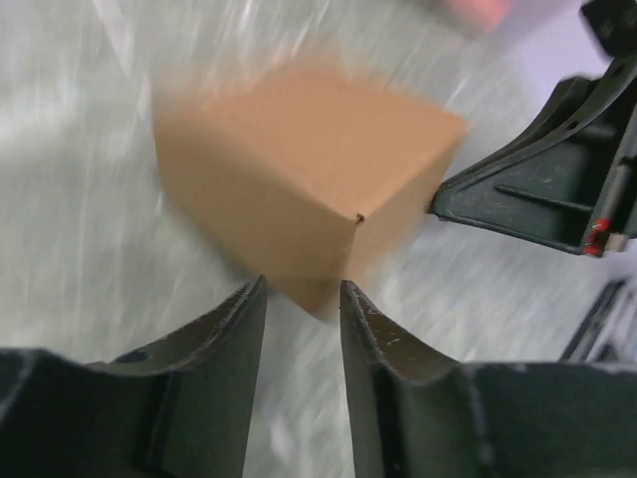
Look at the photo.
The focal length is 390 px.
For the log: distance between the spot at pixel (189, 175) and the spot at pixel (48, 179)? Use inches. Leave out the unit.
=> 2.6
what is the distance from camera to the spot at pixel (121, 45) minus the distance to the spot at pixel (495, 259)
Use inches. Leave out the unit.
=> -6.9
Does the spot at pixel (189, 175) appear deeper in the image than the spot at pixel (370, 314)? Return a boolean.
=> True
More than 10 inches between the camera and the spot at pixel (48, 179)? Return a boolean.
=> False
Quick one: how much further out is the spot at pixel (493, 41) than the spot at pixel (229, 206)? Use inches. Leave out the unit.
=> 17.3
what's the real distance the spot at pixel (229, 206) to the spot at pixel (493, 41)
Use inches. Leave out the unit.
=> 24.2
